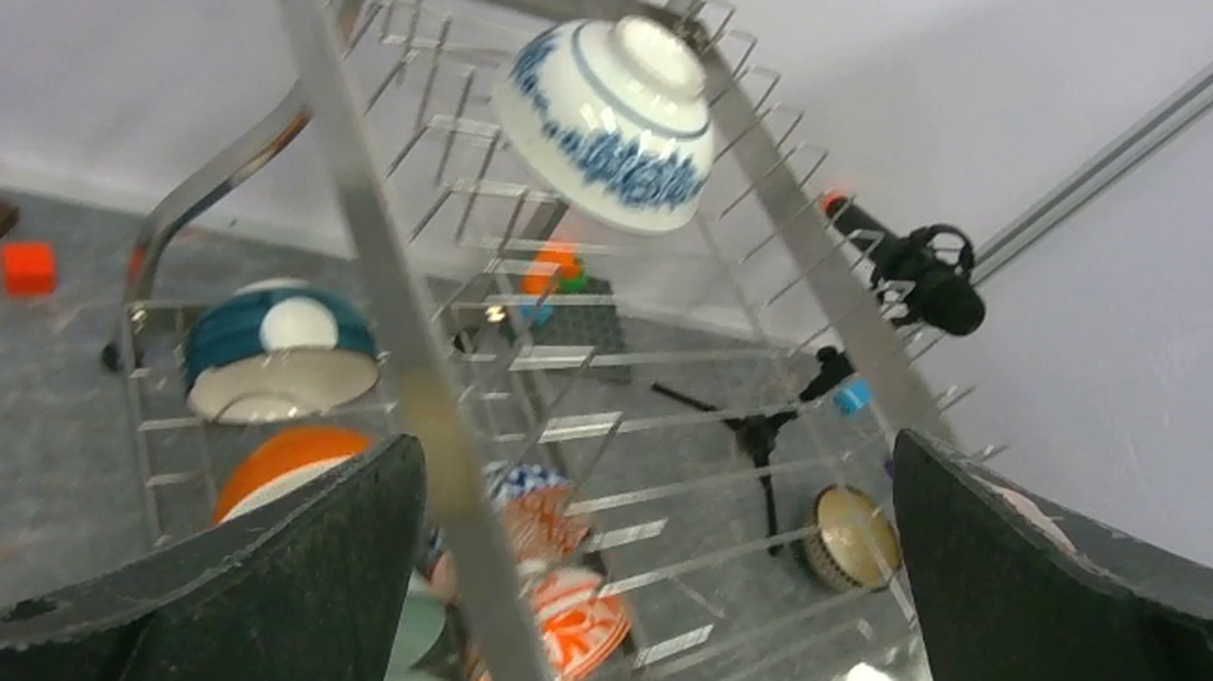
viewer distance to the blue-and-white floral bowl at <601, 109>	13.8 in
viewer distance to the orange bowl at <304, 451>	17.5 in
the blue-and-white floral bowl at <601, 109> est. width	4.1 in
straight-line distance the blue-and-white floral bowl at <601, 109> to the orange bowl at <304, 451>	10.0 in
